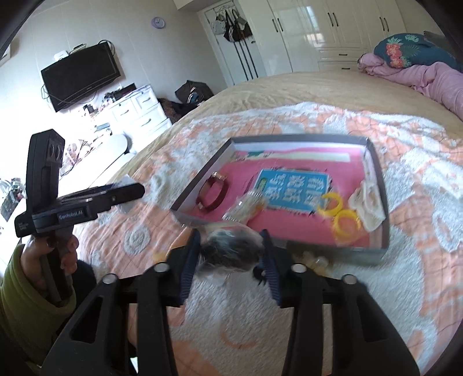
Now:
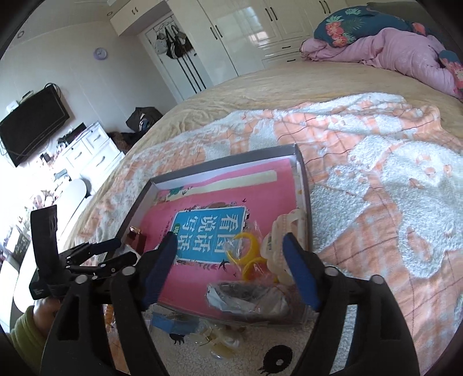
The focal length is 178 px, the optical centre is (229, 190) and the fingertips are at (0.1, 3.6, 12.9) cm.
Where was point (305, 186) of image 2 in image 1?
[376, 169]
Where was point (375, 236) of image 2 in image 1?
[418, 212]
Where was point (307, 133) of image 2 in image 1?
[372, 134]
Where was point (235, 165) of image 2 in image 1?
[317, 142]
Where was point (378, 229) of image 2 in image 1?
[420, 208]
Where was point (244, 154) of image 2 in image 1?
[325, 135]
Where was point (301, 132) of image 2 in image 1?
[367, 132]
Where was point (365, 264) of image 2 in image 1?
[413, 227]
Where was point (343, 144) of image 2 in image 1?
[398, 149]
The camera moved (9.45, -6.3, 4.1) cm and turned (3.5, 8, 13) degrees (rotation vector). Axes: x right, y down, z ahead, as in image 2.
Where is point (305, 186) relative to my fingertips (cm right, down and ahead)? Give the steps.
Match in image 1: (376, 169)
Lens distortion: too large to triangulate
Depth: about 18.6 cm
Right of the camera: about 8.4 cm
Down from the camera: about -0.5 cm
From the fingertips = (right, down, depth) - fingertips = (8.4, -0.5, 18.6) - (0.1, 3.6, 12.9) = (8.3, -4.1, 5.7) cm
Is that point where the fingertips would close? no
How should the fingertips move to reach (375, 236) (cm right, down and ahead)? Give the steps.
Match in image 1: (418, 212)
Lens distortion: too large to triangulate
Depth: about 12.9 cm
Right of the camera: about 14.5 cm
Down from the camera: about 4.6 cm
From the fingertips = (right, down, depth) - fingertips = (14.5, 4.6, 12.9) - (0.1, 3.6, 12.9) = (14.4, 1.0, 0.0) cm
Is that point where the fingertips would close? no
